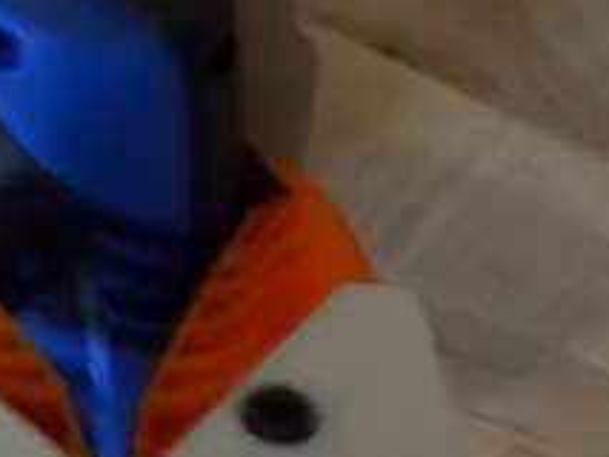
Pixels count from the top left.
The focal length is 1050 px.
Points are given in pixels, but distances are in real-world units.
point x=124, y=32 to point x=464, y=12 straight line	61 millimeters
point x=401, y=84 to point x=110, y=215 straight line	60 millimeters
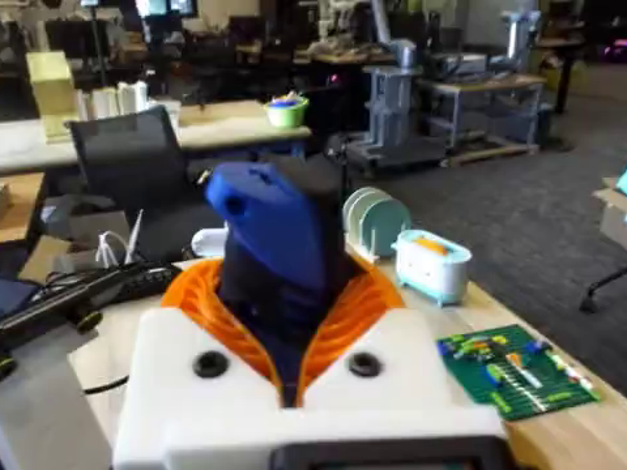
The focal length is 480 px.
point x=575, y=270 to point x=485, y=243 straight line	454 millimeters
point x=568, y=308 to point x=546, y=52 straight line	3421 millimeters
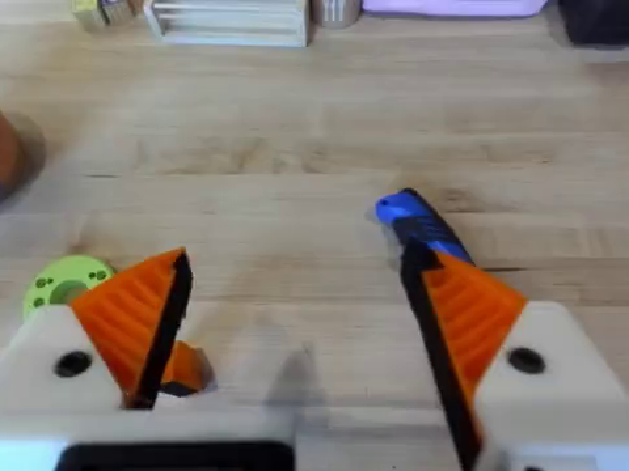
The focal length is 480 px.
point x=17, y=153 to point x=299, y=216 straight line	305 millimeters
point x=290, y=261 to point x=70, y=365 straight line	348 millimeters
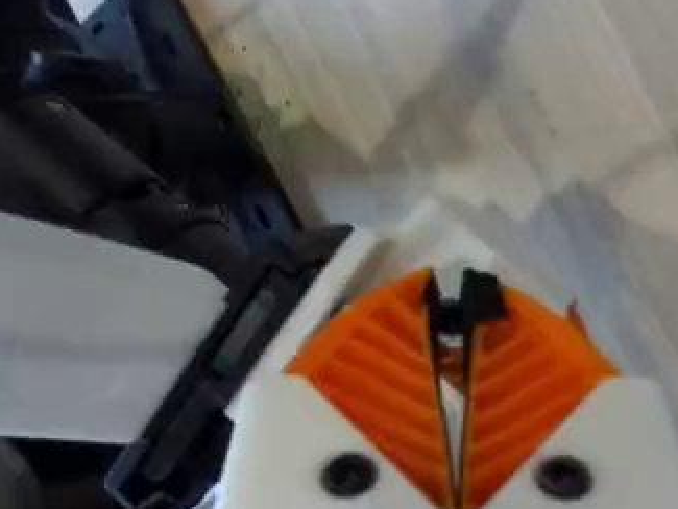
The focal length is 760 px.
point x=386, y=186 to point x=49, y=370 straight line	237 millimeters
point x=190, y=501 to point x=243, y=13 straight line	284 millimeters
